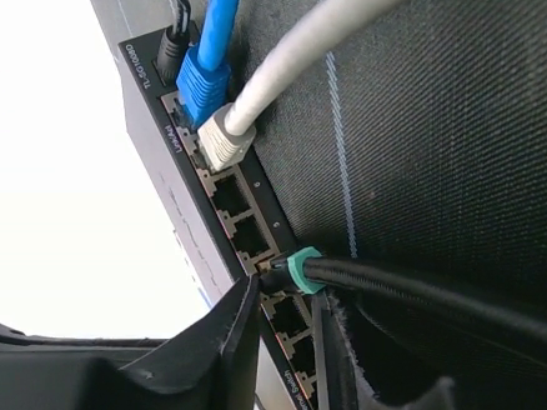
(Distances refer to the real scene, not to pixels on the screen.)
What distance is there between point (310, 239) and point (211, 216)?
0.032 metres

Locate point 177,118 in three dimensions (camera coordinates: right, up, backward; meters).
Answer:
(-0.029, 0.027, -0.155)

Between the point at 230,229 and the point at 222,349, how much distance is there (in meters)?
0.069

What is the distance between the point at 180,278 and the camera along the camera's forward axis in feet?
1.930

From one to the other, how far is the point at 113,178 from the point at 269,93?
1.392ft

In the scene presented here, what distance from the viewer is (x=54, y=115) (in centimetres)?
44.1

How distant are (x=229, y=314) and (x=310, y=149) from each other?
43mm

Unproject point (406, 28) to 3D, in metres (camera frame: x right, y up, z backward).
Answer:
(0.019, 0.025, -0.070)

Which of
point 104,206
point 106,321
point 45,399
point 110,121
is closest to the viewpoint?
point 45,399

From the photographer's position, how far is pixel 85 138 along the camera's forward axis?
0.461 metres

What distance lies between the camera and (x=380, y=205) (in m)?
0.099

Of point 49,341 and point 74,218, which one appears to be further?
point 74,218

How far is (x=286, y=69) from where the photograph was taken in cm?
8.7

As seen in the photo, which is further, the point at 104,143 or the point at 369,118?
the point at 104,143

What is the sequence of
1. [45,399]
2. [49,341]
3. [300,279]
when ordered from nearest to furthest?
[45,399] < [300,279] < [49,341]

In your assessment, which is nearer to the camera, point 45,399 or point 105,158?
point 45,399

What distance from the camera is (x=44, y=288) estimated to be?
20.30 inches

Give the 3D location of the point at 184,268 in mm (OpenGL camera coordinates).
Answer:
(-106, -76, -585)

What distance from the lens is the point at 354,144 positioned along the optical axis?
9.8cm

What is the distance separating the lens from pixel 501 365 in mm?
79

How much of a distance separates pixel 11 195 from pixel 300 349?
39.6 centimetres

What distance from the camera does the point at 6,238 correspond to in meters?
0.474
